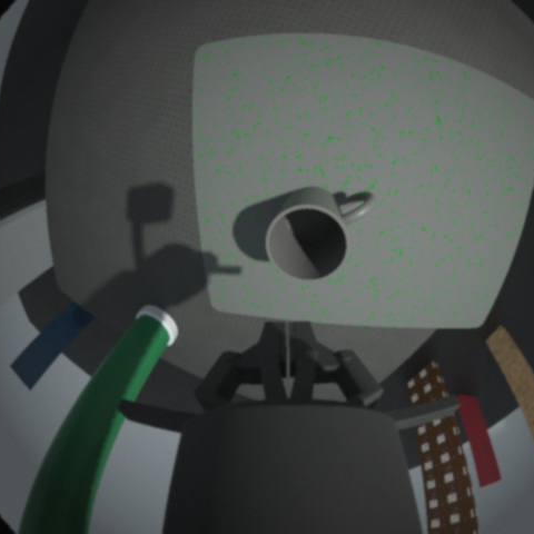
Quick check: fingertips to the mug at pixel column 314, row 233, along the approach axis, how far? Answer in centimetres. About 18.9 centimetres
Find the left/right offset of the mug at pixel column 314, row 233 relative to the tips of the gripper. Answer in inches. 1.3 inches right
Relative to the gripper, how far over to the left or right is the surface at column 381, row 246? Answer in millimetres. 120 millimetres right
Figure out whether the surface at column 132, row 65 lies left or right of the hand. Left
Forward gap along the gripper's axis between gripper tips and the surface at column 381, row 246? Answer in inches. About 7.1 inches
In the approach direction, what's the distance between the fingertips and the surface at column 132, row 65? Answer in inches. About 9.3 inches
